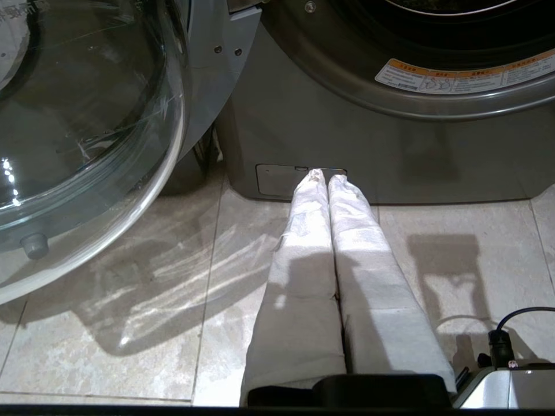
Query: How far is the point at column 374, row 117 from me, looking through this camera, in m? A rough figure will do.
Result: It's roughly 0.54 meters from the lens.
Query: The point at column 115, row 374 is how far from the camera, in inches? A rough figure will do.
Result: The depth is 25 inches.
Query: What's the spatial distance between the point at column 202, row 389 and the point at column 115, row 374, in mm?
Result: Around 152 millimeters, point to point.
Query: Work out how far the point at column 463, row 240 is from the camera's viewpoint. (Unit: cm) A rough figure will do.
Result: It's 75 centimeters away.
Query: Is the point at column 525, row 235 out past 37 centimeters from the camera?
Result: Yep.
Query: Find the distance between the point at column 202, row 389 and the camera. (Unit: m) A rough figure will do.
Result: Depth: 0.63 meters.
